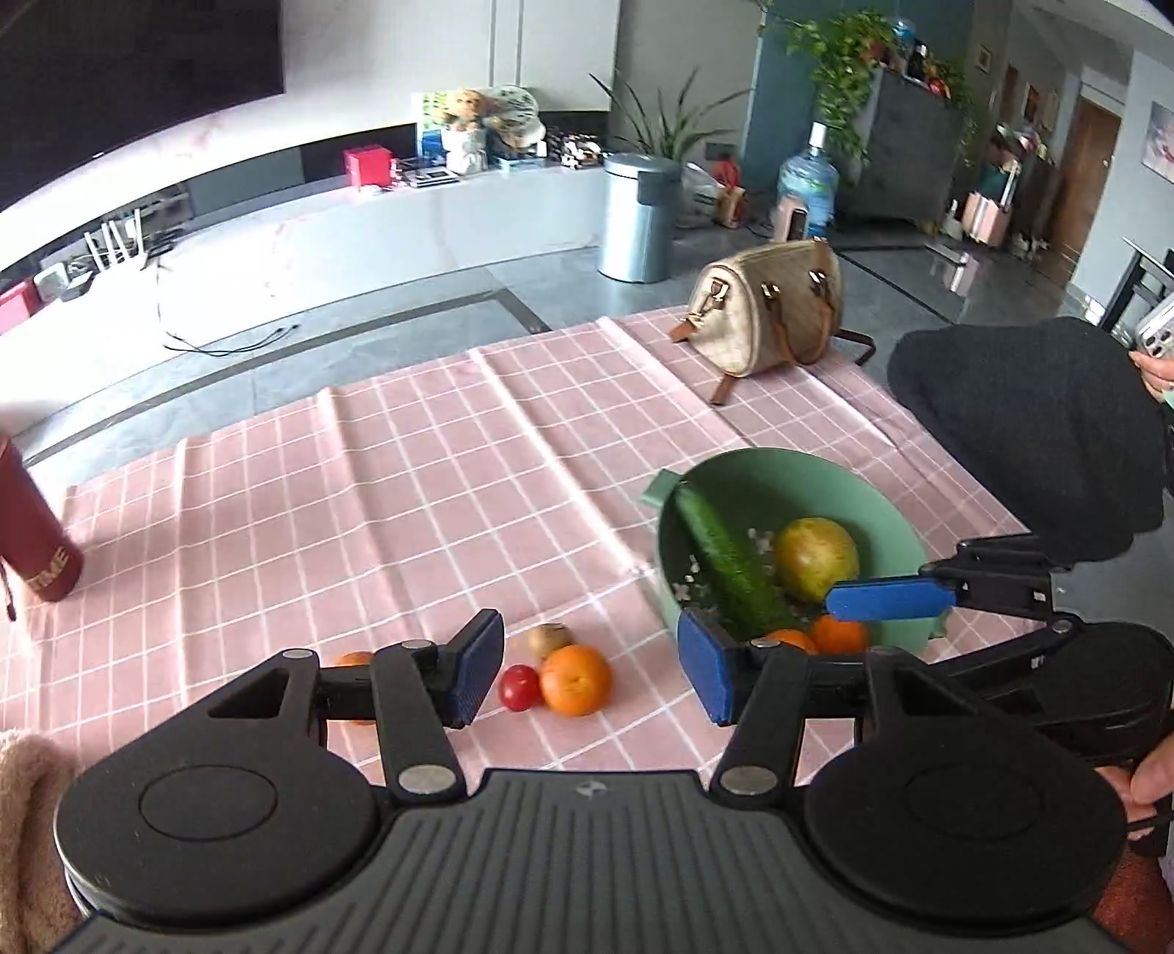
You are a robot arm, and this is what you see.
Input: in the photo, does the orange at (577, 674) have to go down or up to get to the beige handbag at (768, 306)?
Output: Up
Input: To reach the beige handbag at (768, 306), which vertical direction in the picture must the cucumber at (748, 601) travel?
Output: Up
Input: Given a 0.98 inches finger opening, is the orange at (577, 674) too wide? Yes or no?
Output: Yes
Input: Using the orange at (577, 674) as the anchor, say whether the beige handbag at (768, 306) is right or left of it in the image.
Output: Right
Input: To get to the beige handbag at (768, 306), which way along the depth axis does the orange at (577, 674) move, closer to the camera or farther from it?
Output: Farther
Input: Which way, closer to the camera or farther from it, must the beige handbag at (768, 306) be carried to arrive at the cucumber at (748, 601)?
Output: Closer
